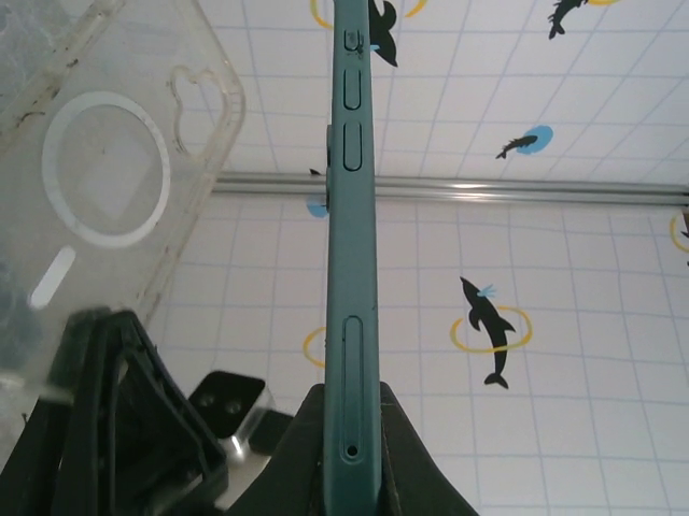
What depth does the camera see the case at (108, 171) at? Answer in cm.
Maybe 14.1 cm.
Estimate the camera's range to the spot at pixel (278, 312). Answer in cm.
Approximately 69.9 cm.
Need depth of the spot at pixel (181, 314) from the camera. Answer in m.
The spot at pixel (181, 314) sits about 0.694 m away.
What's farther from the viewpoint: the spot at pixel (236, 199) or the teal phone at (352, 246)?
Farther: the spot at pixel (236, 199)
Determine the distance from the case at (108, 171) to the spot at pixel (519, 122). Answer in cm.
62.1 cm
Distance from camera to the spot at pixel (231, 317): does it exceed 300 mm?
Yes
